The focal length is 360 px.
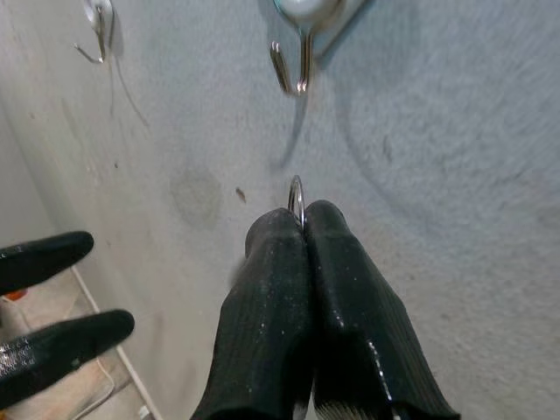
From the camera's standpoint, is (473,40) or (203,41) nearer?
(473,40)

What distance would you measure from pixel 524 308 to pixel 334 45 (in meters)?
0.103

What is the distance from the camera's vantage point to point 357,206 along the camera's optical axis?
14.2 cm

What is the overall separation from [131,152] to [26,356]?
0.225 metres

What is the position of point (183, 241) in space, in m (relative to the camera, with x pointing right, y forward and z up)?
(-0.086, 0.310, -0.032)

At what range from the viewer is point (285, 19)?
12.4 cm

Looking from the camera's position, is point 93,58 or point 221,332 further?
point 93,58

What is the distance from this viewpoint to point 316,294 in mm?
65

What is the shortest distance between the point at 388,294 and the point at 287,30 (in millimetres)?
110

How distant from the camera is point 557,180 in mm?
87

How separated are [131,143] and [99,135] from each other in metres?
0.102

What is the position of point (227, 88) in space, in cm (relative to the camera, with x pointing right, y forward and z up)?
(-2.8, 17.9, 6.0)

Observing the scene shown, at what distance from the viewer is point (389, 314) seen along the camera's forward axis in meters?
0.060

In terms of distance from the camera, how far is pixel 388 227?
0.133m

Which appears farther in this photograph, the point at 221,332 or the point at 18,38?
the point at 18,38

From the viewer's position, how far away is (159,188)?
309mm

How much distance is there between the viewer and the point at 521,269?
4.00 inches

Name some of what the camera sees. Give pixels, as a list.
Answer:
- metal key ring [297,199]
